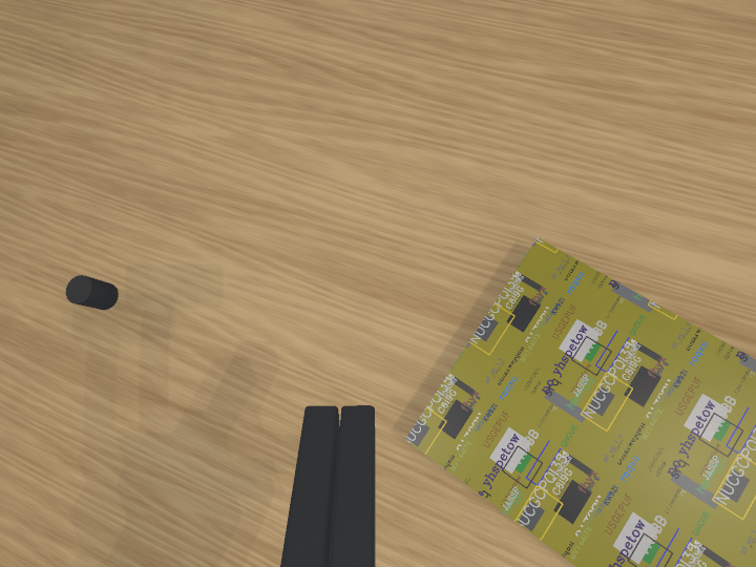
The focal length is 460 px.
To reach the cap, the hand has to go left.
The remaining forward travel before the fingers are even with the book is 7.1 cm.
To be level with the cap, the gripper must still advance 15.6 cm.
